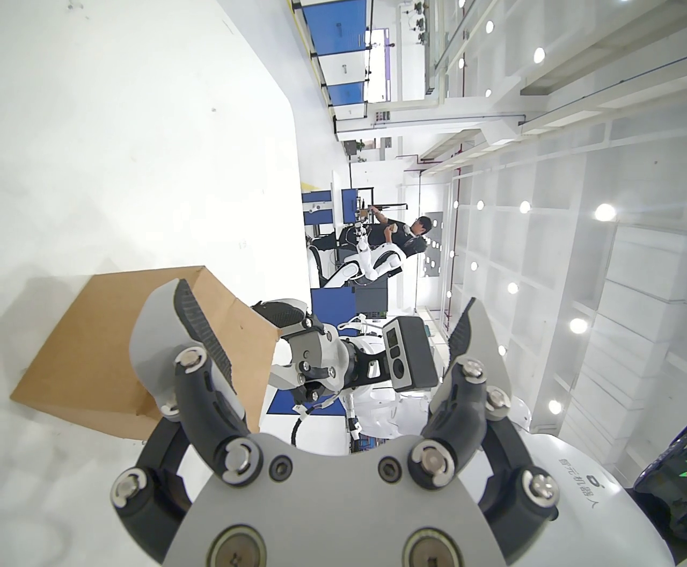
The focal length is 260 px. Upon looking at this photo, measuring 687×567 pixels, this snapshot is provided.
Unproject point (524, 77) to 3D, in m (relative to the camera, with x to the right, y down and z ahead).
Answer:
(2.948, -3.310, 3.682)

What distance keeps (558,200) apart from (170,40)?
5363 millimetres

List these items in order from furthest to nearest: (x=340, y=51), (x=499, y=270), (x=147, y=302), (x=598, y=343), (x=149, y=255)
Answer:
(x=499, y=270)
(x=340, y=51)
(x=598, y=343)
(x=149, y=255)
(x=147, y=302)

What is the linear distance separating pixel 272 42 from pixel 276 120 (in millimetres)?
2965

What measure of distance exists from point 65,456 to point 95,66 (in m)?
0.248

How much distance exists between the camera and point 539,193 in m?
4.230

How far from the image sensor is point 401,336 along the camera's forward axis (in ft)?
0.784

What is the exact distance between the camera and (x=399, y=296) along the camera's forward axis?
6.962m

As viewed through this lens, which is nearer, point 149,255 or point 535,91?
point 149,255

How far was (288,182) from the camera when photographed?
60.9 centimetres

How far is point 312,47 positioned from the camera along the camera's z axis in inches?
155.89

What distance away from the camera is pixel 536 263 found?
4404 mm

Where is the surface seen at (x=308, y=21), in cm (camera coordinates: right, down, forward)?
(-37.2, -378.7, 338.5)

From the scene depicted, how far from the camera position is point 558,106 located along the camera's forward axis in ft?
11.472

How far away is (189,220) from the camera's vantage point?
0.258 m

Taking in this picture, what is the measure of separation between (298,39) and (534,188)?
4458 mm

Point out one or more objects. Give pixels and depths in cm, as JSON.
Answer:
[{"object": "carton", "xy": [106, 332], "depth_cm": 12.9}]
